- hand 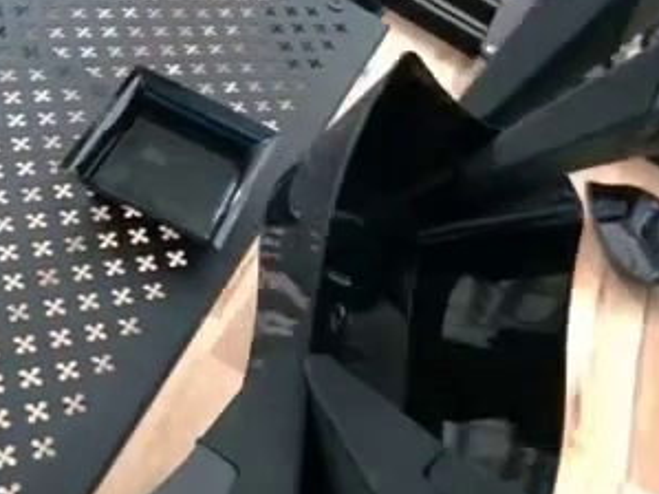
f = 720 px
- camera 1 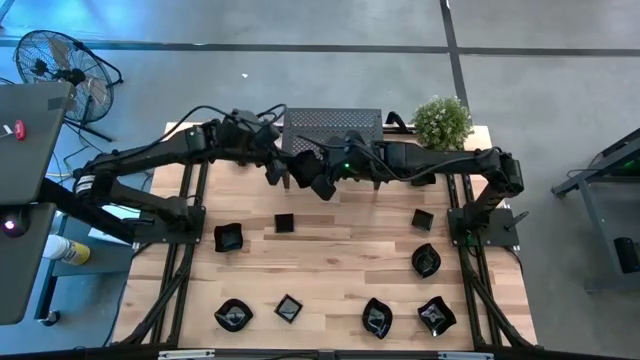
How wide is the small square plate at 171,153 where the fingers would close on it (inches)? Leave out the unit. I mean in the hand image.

2.3

